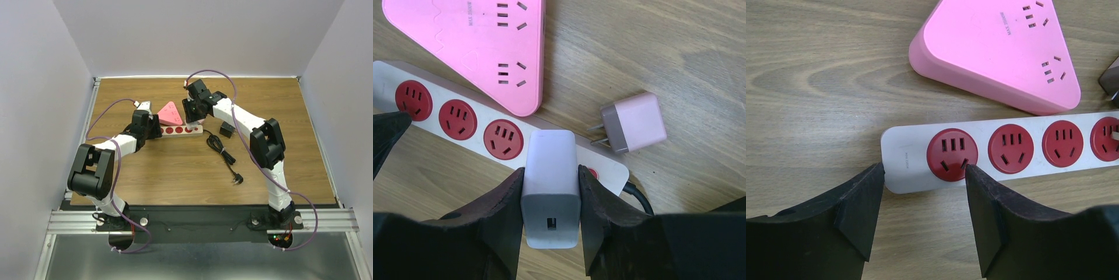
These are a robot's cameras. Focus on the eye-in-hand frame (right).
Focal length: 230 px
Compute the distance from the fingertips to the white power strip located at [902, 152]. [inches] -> 0.7
